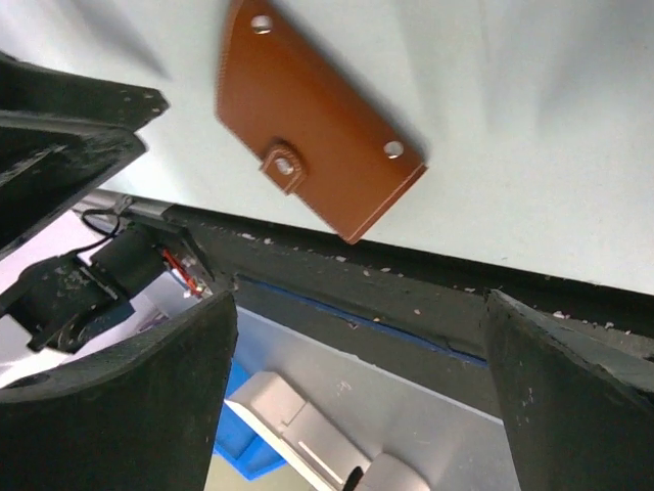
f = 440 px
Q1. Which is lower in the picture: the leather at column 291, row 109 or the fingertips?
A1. The fingertips.

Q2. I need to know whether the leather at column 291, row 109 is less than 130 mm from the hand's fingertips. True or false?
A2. True.

